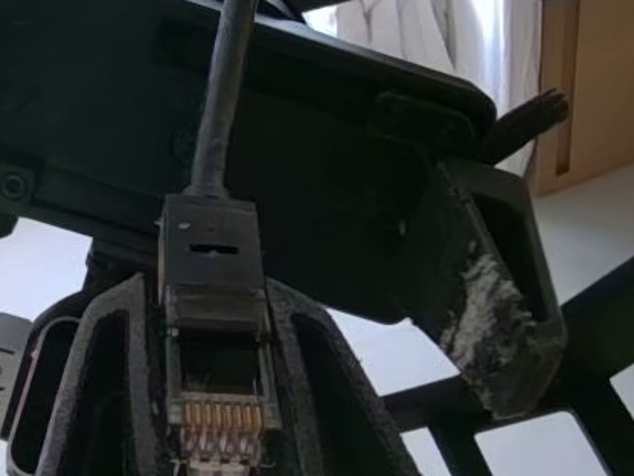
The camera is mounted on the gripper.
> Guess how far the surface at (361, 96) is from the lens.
Around 0.211 metres.
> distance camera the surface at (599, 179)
Around 1.911 metres.
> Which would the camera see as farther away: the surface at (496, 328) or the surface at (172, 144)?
The surface at (172, 144).
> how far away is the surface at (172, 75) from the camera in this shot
Around 0.202 metres.
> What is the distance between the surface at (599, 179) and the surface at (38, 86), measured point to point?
Around 1.799 metres.
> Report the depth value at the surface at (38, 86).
Around 0.199 metres.
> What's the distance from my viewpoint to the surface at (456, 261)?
Around 0.196 metres.
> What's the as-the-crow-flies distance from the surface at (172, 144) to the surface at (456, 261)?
Around 0.062 metres.
